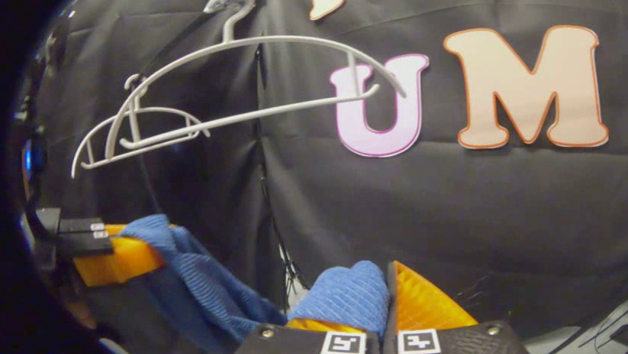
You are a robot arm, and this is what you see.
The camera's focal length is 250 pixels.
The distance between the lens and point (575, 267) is 29 centimetres.
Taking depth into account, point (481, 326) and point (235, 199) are 95 centimetres apart.
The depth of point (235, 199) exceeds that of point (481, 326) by 87 centimetres.
